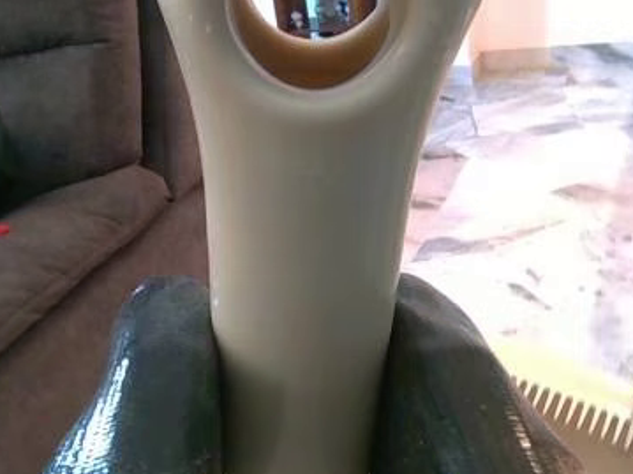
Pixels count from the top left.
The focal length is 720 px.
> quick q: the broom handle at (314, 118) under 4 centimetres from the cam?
no
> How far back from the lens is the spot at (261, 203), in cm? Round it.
7 centimetres
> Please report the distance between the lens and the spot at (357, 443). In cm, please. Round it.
8 centimetres
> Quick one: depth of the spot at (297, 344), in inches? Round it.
3 inches
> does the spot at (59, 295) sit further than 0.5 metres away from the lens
yes
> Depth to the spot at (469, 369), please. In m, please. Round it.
0.08 metres
